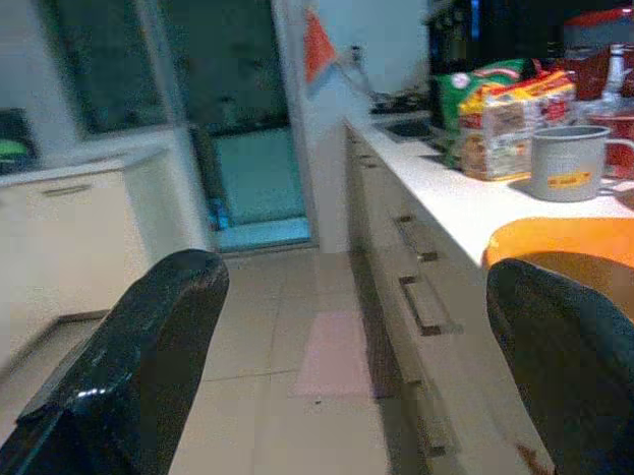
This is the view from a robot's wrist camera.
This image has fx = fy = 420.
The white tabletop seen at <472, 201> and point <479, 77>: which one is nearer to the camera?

The white tabletop seen at <472, 201>.

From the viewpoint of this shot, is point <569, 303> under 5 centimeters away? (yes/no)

No.

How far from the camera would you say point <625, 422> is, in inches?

~2.3 inches.

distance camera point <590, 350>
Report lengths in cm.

~6.5 centimeters.

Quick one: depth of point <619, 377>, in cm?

~5.9 centimeters.

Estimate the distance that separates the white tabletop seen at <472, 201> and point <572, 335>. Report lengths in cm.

~50.2 centimeters.

